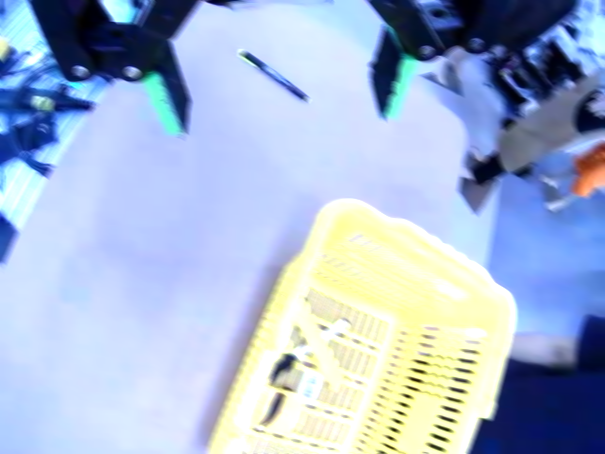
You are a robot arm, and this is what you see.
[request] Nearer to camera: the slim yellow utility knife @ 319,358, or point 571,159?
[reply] The slim yellow utility knife @ 319,358.
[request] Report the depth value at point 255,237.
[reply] Around 44.3 centimetres.
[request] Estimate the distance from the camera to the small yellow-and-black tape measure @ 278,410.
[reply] Around 37.1 centimetres.
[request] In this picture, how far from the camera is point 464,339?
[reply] Around 36.3 centimetres.
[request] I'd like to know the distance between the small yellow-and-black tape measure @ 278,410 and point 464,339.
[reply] Around 24.0 centimetres.
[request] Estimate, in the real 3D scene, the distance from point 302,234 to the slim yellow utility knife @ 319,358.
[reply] Around 16.9 centimetres.
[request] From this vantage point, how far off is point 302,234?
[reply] Around 46.7 centimetres.
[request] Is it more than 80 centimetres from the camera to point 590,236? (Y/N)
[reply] Y.
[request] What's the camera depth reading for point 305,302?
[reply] Around 43.3 centimetres.
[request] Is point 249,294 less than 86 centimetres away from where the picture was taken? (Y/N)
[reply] Y.
